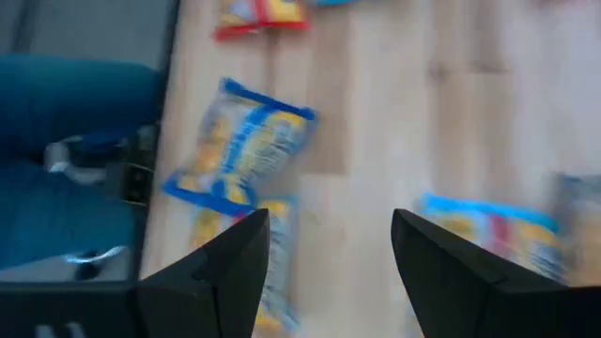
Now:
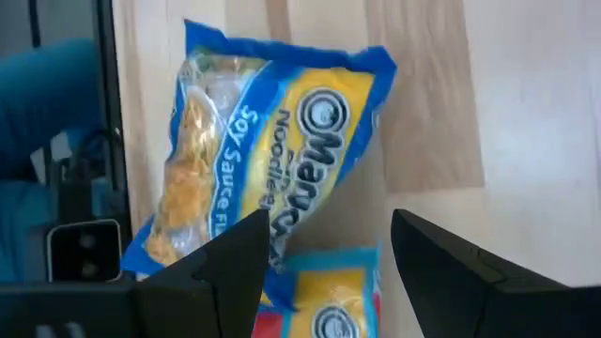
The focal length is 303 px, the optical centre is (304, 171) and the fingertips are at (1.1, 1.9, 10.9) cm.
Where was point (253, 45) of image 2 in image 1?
[256, 95]
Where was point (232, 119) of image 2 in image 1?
[240, 125]
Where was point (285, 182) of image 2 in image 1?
[261, 156]
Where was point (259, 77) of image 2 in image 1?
[257, 109]
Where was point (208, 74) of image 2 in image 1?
[231, 104]
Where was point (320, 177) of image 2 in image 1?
[278, 156]
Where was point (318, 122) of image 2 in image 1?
[280, 132]
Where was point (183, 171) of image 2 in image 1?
[208, 145]
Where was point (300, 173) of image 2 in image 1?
[269, 153]
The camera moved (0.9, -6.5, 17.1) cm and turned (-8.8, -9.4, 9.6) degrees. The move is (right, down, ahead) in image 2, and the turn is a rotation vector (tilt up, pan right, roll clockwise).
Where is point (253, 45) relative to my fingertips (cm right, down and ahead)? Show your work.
In image 1: (256, 95)
Lens distortion: small
Corrected for the turn = (256, 95) rotated by (8.8, 9.4, -9.6) degrees = (288, 50)
Parallax in x = 288 − 253 = 35 px
Pixels from centre = 288 − 304 = -16 px
Depth = (focal length × move right − pixels from centre × move ahead) / parallax = (303 × 0.9 − (-16) × 17.1) / 35 = (272.7 − (-273.6)) / 35 = 546.3 / 35 = 15.6 cm
Right of the camera = (x − centre x) × depth / focal length = (253 − 304) × 15.6 / 303 = -2.6 cm
Down from the camera = (y − centre y) × depth / focal length = (45 − 171) × 15.6 / 303 = -6.5 cm
Offset = (right, down, depth) − fingertips = (-2.6, -6.5, 15.6) − (1.1, 1.9, 10.9) = (-3.7, -8.4, 4.7) cm
Between the fingers? no
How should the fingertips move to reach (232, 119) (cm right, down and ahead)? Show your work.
In image 1: (240, 125)
Lens distortion: small
Corrected for the turn = (240, 125) rotated by (8.8, 9.4, -9.6) degrees = (279, 85)
Parallax in x = 279 − 232 = 47 px
Pixels from centre = 279 − 304 = -25 px
Depth = (focal length × move right − pixels from centre × move ahead) / parallax = (303 × 0.9 − (-25) × 17.1) / 47 = (272.7 − (-427.5)) / 47 = 700.2 / 47 = 14.9 cm
Right of the camera = (x − centre x) × depth / focal length = (232 − 304) × 14.9 / 303 = -3.5 cm
Down from the camera = (y − centre y) × depth / focal length = (119 − 171) × 14.9 / 303 = -2.6 cm
Offset = (right, down, depth) − fingertips = (-3.5, -2.6, 14.9) − (1.1, 1.9, 10.9) = (-4.6, -4.5, 4.0) cm
Between the fingers? no
